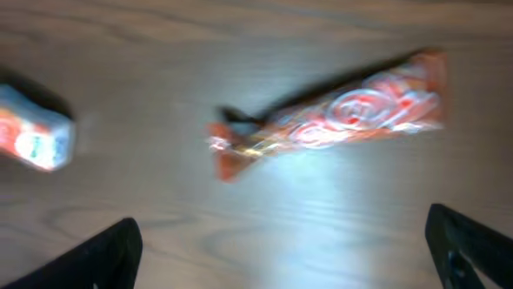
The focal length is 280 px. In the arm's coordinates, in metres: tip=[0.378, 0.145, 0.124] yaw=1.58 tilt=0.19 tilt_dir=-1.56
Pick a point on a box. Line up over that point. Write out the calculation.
Box: at (36, 137)
Where the gripper would land: (307, 114)
Offset right in the picture ≈ -0.228 m
Offset up in the picture ≈ -0.034 m
Picture right, in the arm's axes = (cos(yaw), sin(yaw)) = (cos(1.58), sin(1.58)) = (-0.009, 1.000)
Picture up, in the arm's axes = (-sin(yaw), cos(yaw)) = (-1.000, -0.009)
Move = offset right × picture right + offset up × picture up = -0.228 × (-0.009, 1.000) + (-0.034) × (-1.000, -0.009) = (0.036, -0.228) m
Target = tip + move = (0.378, 0.145) + (0.036, -0.228) = (0.414, -0.083) m
Distance to move = √(0.036² + (-0.228)²) = 0.231 m
Lined up before moving (within 0.02 m)? 0.231 ≥ 0.02, so no
